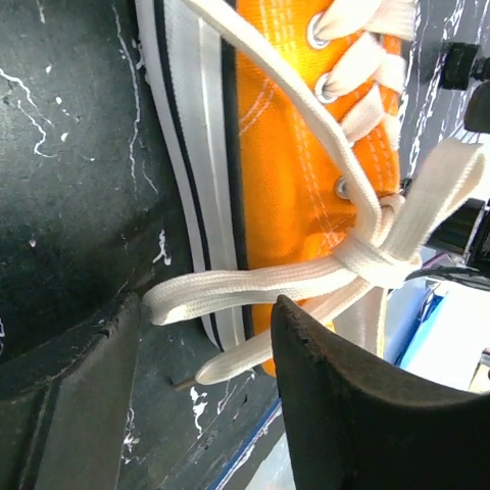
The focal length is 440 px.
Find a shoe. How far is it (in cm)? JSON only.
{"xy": [277, 107], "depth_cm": 12.3}
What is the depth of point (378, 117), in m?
0.134
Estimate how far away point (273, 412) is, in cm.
33.0
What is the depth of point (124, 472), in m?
0.193
